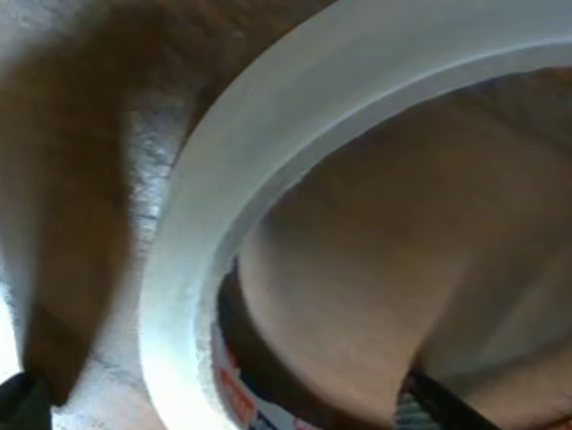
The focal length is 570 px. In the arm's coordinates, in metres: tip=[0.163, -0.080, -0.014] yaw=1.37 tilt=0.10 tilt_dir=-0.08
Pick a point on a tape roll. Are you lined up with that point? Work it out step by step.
Tape roll: pixel (516, 7)
Spot straight below the gripper: (211, 405)
Gap right in the picture ≈ 0.027 m
Gap up in the picture ≈ 0.067 m
Picture right, in the arm's axes = (cos(yaw), sin(yaw)) = (cos(1.37), sin(1.37)) = (0.199, 0.980)
Picture up, in the arm's axes = (-sin(yaw), cos(yaw)) = (-0.980, 0.199)
Move = gap right * picture right + gap up * picture up = 0.027 * (0.199, 0.980) + 0.067 * (-0.980, 0.199) = (-0.060, 0.040) m
Target = tip + move = (0.163, -0.080) + (-0.060, 0.040) = (0.103, -0.040) m
Distance to move = sqrt((-0.060)^2 + 0.040^2) = 0.072 m
Lined up (within 0.02 m)? 0.072 >= 0.02, so no
